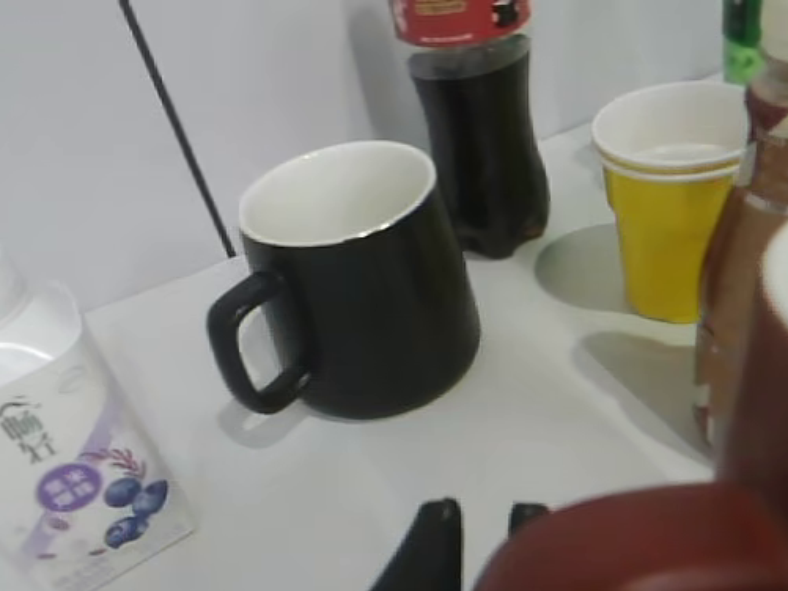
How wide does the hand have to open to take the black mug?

103 mm wide.

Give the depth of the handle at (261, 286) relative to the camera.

I'd say 283 mm.

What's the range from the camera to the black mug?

283 mm from the camera.

